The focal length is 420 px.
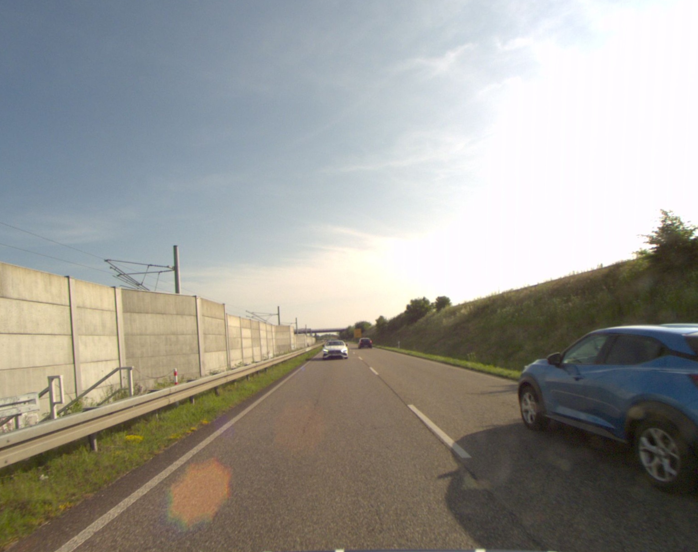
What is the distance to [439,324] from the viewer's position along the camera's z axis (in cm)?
4891

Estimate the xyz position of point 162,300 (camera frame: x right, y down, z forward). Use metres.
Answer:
(-8.94, 1.22, 19.81)

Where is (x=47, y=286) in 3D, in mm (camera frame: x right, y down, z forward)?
(-9713, 386, 13275)

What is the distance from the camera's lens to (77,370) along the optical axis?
1395 cm

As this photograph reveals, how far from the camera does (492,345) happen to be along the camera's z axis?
2602 cm

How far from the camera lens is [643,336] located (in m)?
14.3

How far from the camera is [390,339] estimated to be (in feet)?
253

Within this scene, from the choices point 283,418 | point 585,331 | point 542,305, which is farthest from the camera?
point 542,305

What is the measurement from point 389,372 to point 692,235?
1274cm

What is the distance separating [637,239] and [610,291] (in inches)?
145

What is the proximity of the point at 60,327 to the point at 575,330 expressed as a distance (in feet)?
67.0

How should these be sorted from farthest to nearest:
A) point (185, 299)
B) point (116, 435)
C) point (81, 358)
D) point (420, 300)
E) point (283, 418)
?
point (420, 300), point (185, 299), point (81, 358), point (283, 418), point (116, 435)

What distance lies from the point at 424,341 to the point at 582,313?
28034 millimetres

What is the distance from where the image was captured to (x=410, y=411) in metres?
9.15

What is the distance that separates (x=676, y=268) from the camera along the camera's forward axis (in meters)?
16.3

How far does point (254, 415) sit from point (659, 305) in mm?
14534

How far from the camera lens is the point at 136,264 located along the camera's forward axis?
24.4 metres

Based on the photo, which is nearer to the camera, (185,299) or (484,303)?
(185,299)

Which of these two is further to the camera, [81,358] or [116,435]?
[81,358]

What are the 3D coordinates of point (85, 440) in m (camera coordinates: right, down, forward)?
(-3.27, 2.04, 4.83)

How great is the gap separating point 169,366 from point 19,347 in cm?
816

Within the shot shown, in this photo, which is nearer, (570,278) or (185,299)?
(185,299)

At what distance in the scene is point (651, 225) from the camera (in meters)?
17.3
